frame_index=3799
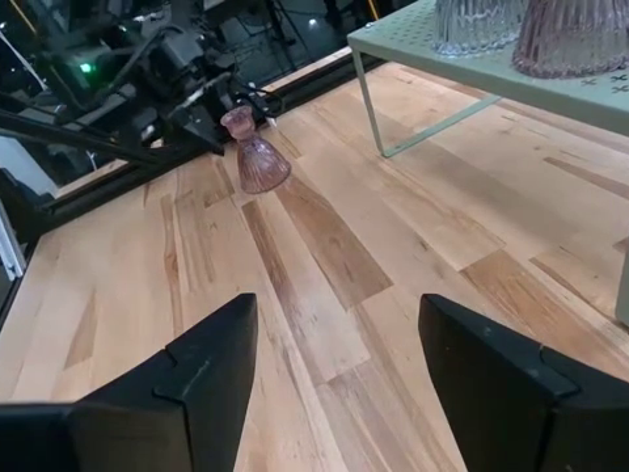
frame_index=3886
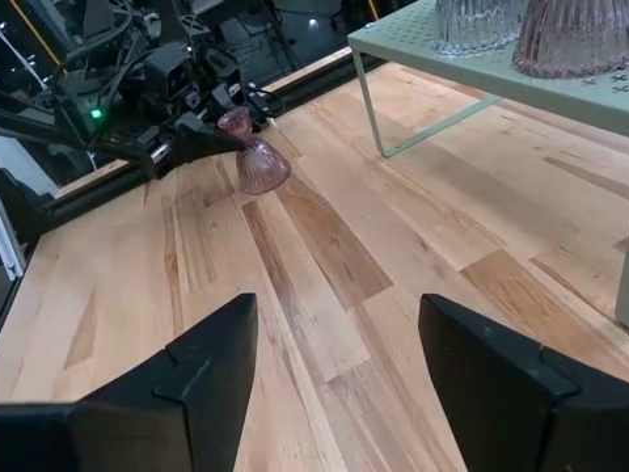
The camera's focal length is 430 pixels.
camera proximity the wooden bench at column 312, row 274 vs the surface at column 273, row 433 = the surface at column 273, row 433
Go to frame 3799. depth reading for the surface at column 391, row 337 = 0.297 meters
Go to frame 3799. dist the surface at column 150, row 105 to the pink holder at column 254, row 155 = 0.152 meters
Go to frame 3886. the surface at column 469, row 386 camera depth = 0.081 meters
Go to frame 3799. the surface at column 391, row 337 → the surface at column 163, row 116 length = 0.394 meters
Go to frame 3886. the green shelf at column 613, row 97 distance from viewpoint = 0.184 meters
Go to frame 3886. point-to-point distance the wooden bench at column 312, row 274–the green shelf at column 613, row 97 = 0.251 meters
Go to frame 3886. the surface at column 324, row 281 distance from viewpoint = 0.365 meters
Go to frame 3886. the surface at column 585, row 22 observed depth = 0.201 meters
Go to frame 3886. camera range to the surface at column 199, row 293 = 0.414 meters
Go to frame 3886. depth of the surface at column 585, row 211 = 0.324 meters
